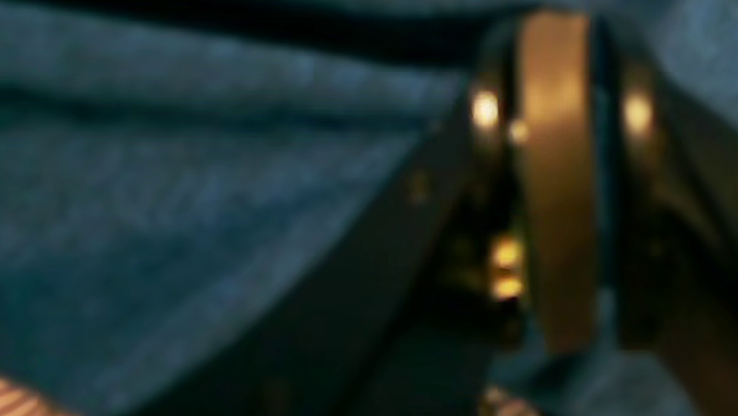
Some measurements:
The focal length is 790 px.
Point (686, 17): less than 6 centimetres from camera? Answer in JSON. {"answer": false}
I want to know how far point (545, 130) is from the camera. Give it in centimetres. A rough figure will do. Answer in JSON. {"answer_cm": 9}
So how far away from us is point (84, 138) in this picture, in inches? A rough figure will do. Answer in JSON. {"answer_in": 5}
